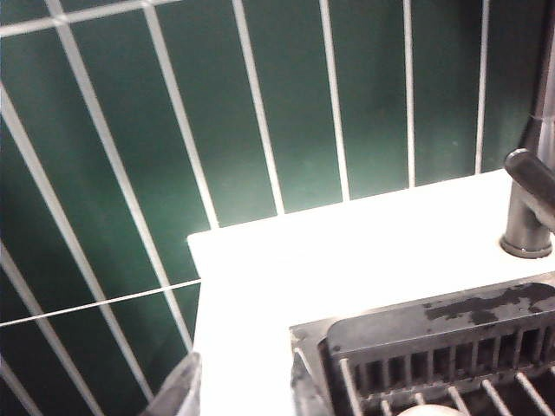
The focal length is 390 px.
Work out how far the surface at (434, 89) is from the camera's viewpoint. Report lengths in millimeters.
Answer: Around 411 mm
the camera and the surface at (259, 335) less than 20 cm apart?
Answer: No
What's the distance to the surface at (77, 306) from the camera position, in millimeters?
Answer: Around 478 mm
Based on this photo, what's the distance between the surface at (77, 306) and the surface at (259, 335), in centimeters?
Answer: Around 24.8 cm
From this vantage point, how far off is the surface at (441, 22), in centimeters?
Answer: Around 38.2 cm
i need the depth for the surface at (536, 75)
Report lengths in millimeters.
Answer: Around 338 mm
